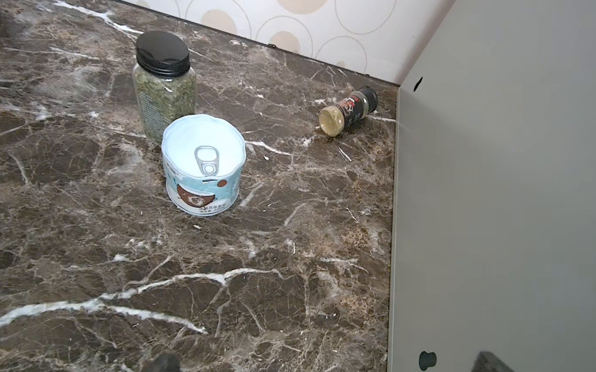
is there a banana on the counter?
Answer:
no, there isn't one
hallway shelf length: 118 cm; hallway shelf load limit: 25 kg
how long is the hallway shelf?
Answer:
118 cm
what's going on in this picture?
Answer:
a can with a pull tab and two jars sit on a dark marbled surface, one of the jars lying on its side, next to a plain grey panel.
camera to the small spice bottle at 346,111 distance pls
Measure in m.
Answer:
0.424
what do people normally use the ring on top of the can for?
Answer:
it's for pulling the lid open.
